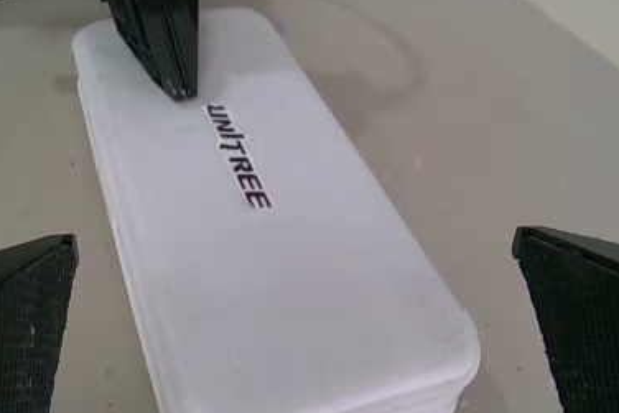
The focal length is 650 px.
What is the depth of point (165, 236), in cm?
20.1
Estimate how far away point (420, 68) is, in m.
0.321
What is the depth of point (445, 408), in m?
0.178
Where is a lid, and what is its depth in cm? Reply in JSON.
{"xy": [307, 341], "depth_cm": 17.4}
